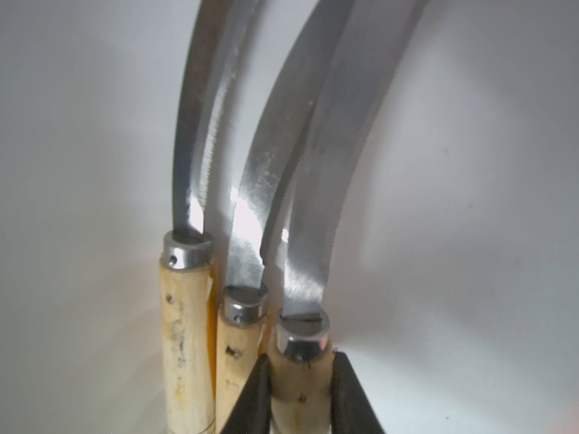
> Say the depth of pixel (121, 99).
77 mm
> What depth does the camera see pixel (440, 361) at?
99 mm
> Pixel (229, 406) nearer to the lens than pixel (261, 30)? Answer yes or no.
no
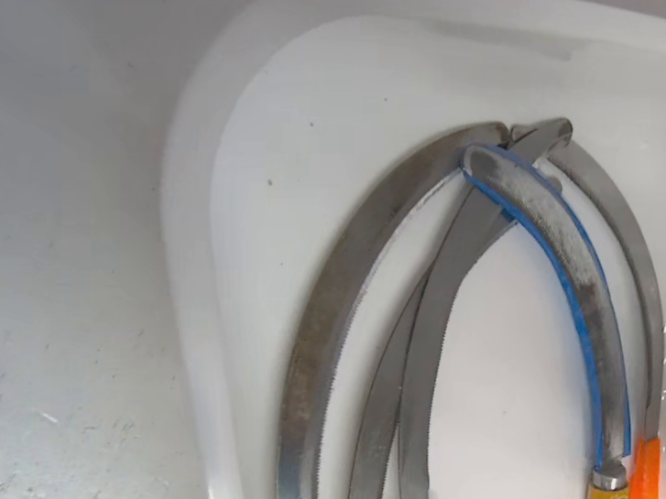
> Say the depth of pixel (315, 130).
220 mm
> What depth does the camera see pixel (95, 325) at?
204 mm
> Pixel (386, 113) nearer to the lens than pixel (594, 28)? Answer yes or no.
no
